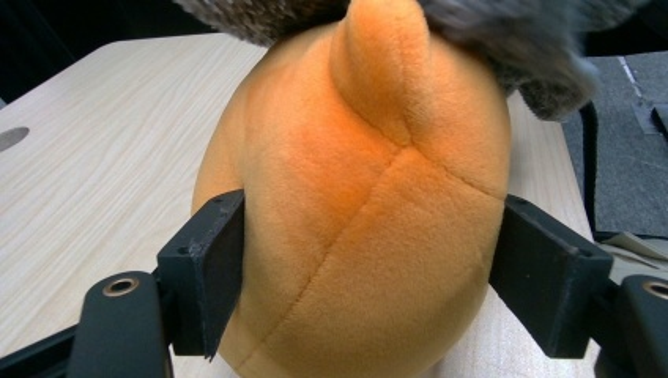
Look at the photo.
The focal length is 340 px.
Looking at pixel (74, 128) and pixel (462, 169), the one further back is pixel (74, 128).
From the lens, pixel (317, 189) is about 7.2cm away.
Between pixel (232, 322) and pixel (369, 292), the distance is 3.9cm.
